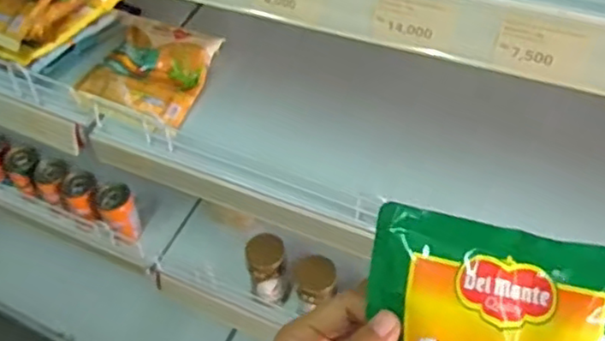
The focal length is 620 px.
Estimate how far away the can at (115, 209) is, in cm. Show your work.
Edge pixels: (113, 183), (129, 242)
Physical size ≈ 9.3 cm
Size in pixels = √((129 − 113)² + (242 − 183)²) = 61 px
Distance from the camera = focal length × physical size ÷ size in pixels = 620 × 9.3 ÷ 61 = 94.5 cm
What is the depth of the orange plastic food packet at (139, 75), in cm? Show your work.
Edge pixels: (77, 81), (182, 125)
Physical size ≈ 13.4 cm
Size in pixels = √((182 − 77)² + (125 − 81)²) = 114 px
Distance from the camera = focal length × physical size ÷ size in pixels = 620 × 13.4 ÷ 114 = 72.9 cm
